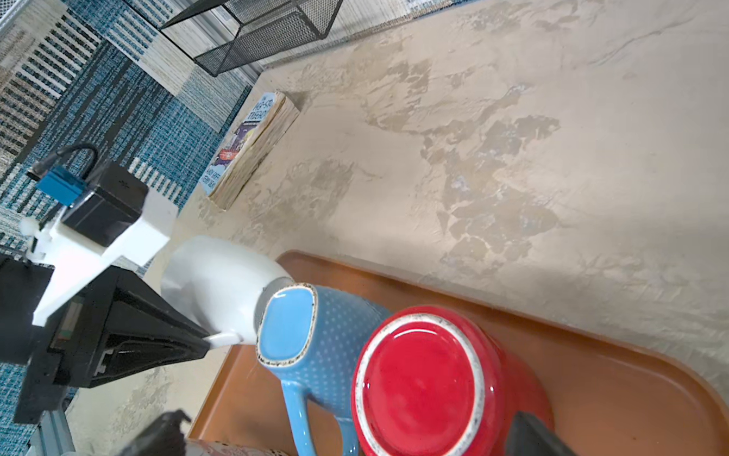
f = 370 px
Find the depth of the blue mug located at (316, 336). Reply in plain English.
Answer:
About 21.2 cm.
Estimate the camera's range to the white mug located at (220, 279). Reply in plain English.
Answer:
28.8 cm.
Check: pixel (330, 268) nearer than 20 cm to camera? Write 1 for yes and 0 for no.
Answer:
0
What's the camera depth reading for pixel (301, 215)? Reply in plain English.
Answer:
I'd say 45.7 cm.
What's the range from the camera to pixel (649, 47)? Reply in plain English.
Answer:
The depth is 29.4 cm.
